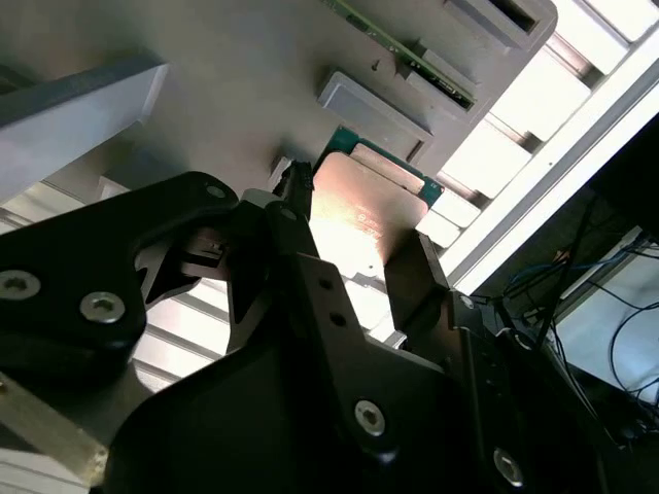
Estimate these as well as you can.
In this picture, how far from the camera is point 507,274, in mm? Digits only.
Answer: 1274
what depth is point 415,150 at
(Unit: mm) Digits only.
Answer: 200
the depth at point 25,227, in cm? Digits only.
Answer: 7.3
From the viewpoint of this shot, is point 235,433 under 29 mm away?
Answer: no
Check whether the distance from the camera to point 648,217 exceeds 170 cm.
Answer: no
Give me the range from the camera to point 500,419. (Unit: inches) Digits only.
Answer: 3.1
